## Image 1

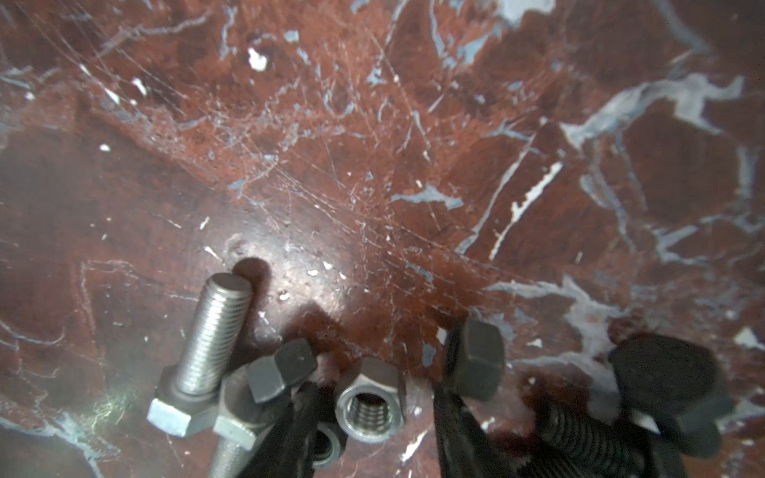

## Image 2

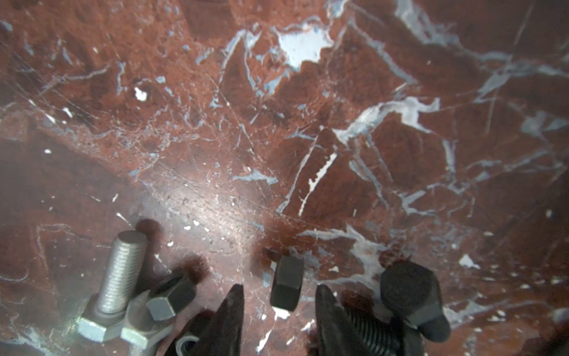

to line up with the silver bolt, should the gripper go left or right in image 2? left
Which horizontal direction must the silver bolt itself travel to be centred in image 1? right
